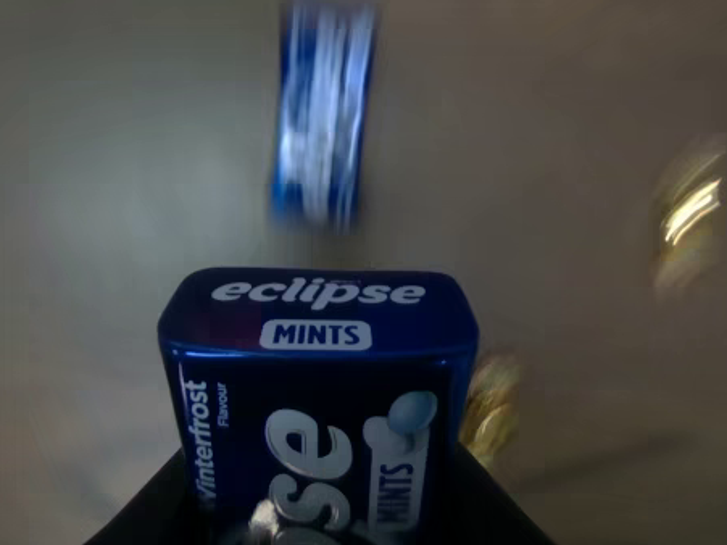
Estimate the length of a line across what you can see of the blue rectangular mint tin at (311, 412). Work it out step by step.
True size ≈ 3.5 cm
Edge pixels: (176, 412), (461, 412)
Size in pixels = 461 - 176 = 285 px
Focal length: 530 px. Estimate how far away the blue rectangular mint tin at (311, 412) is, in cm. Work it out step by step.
Distance from the camera = focal length · true size / size in pixels = 530 · 3.5 / 285 = 6.5 cm
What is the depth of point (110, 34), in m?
0.232
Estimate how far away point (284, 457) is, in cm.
6.5
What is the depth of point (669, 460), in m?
0.263
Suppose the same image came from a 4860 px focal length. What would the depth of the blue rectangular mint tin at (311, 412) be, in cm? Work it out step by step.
Distance from the camera = focal length · true size / size in pixels = 4860 · 3.5 / 285 = 59.7 cm
